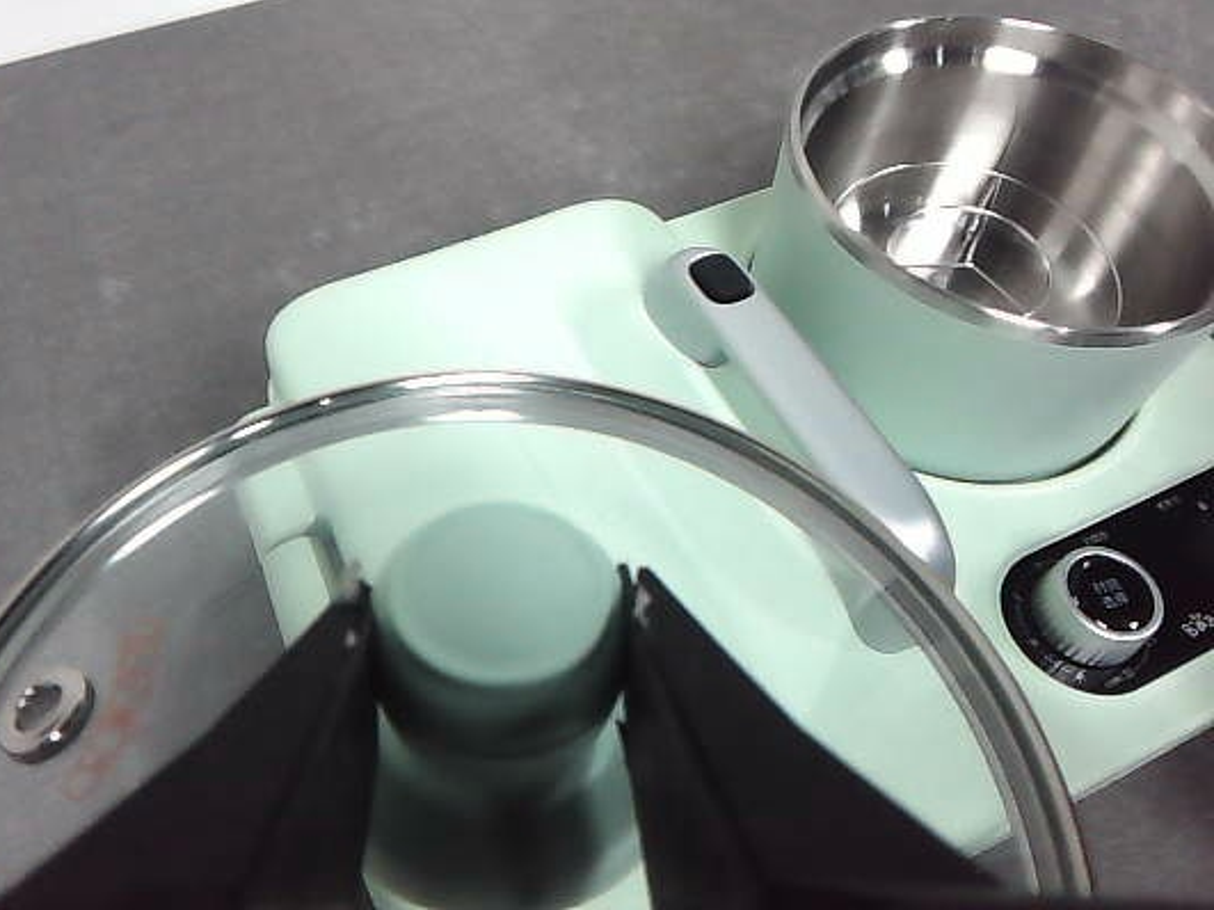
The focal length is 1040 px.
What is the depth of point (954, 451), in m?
0.36
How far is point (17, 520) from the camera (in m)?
0.43
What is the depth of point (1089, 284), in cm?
39.9
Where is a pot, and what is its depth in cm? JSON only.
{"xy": [988, 241], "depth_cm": 41.6}
